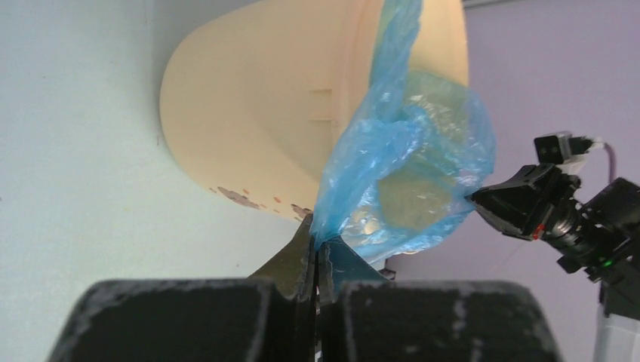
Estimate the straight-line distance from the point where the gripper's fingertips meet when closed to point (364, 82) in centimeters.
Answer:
8.0

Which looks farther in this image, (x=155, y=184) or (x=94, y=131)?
(x=155, y=184)

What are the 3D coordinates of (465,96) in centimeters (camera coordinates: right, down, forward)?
(14.4, -8.5, 32.3)

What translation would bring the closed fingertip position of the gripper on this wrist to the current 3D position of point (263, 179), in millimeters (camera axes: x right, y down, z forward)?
(-43, -20, 98)

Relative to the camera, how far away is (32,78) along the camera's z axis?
0.807ft

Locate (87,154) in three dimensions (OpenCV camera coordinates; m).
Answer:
(-0.205, -0.025, 0.281)

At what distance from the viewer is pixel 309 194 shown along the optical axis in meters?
0.220

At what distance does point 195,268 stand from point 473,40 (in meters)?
0.823

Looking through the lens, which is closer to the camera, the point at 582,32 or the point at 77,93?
the point at 77,93

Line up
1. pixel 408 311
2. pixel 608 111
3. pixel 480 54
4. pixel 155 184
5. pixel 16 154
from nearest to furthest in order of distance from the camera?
pixel 408 311 → pixel 16 154 → pixel 155 184 → pixel 608 111 → pixel 480 54

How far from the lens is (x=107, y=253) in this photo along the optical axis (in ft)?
0.994

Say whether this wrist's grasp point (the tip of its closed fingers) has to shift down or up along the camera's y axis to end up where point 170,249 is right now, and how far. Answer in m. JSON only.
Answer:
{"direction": "down", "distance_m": 0.056}

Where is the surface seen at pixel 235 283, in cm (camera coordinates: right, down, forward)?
(-0.9, 1.1, 3.3)

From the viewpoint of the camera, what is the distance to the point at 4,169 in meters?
0.239

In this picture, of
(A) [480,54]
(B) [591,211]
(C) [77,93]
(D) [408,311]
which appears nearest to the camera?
(D) [408,311]

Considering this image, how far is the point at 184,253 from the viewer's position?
36.9 cm

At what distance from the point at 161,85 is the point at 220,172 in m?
0.119

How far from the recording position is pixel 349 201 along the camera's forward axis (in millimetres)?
121

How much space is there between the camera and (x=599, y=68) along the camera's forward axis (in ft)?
2.196

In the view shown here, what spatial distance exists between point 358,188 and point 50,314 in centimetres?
30.6

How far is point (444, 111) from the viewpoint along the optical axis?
31.0 centimetres

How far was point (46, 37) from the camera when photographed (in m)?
0.250

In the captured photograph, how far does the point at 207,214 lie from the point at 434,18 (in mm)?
322

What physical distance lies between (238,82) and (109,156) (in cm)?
15.3

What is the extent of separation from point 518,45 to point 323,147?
78.4cm

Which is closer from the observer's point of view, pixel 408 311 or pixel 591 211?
pixel 408 311

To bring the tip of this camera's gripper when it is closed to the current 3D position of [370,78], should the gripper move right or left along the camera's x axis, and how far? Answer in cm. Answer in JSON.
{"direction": "right", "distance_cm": 2.8}
